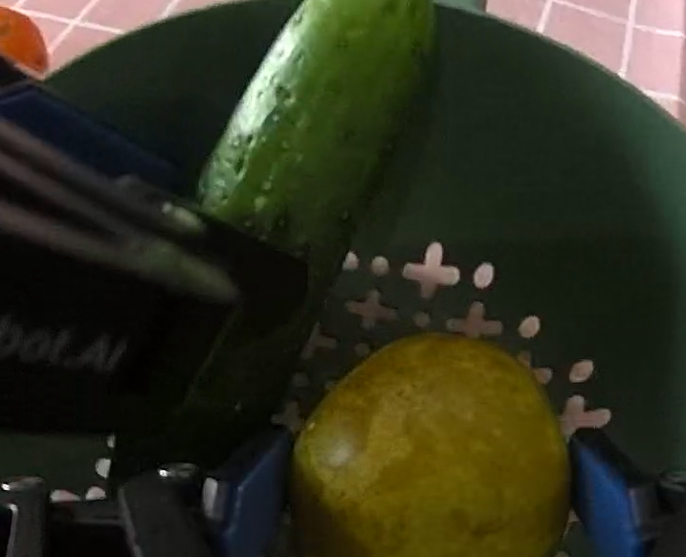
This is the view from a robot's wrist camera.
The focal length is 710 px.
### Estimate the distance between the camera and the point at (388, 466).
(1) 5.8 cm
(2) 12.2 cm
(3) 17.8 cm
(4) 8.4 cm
2

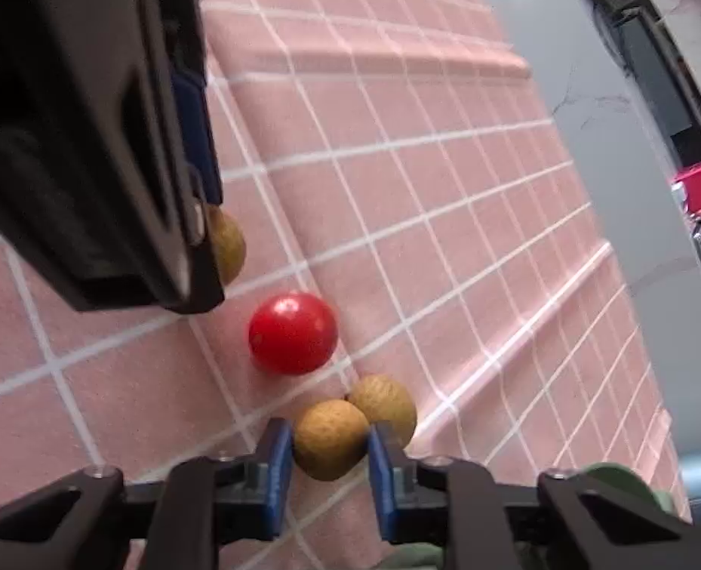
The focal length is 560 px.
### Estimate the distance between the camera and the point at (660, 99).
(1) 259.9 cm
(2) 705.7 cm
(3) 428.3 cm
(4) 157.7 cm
4

